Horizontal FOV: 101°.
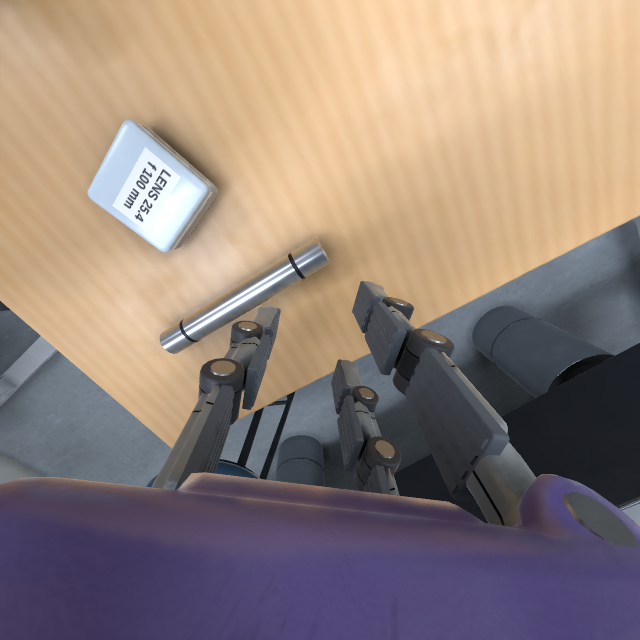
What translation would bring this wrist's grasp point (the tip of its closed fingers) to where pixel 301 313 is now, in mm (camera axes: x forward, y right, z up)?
(66, -10, 19)

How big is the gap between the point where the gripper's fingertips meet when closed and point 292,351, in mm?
83

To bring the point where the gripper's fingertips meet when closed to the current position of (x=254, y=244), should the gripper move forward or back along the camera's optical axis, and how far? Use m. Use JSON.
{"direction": "forward", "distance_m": 0.043}

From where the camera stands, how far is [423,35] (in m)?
0.148

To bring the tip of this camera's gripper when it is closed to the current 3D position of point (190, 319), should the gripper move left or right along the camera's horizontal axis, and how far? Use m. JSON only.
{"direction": "left", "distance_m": 0.090}

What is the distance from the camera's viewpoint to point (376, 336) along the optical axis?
0.111 m

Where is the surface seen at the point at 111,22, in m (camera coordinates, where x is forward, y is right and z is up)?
(0.141, -0.112, 0.159)

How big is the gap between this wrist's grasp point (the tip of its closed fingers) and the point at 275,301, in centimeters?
7.4

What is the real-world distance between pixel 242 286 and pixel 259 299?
1.5cm

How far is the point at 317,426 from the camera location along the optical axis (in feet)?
4.625

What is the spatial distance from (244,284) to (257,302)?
0.015 metres

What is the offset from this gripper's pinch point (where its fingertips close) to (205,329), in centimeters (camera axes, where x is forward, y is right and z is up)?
(4.7, -7.9, 0.7)

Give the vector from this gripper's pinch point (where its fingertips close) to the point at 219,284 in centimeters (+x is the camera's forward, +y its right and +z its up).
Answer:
(5.4, -7.2, 4.1)

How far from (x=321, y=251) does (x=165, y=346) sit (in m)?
0.135

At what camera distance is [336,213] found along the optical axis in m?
0.183

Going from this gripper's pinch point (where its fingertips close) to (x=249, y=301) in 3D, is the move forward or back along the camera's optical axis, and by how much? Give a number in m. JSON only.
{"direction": "forward", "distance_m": 0.039}

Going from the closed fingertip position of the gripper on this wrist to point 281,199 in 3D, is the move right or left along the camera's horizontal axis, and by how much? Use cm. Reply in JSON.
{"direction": "left", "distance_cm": 2.2}

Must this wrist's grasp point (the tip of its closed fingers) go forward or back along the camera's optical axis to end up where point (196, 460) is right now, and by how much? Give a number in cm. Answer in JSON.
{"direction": "back", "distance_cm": 8.5}

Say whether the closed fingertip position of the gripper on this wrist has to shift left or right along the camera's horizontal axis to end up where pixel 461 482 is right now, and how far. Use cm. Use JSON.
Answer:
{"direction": "right", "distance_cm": 3.5}

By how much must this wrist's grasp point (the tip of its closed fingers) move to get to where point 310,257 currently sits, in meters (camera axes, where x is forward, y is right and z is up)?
(0.029, -0.002, 0.056)
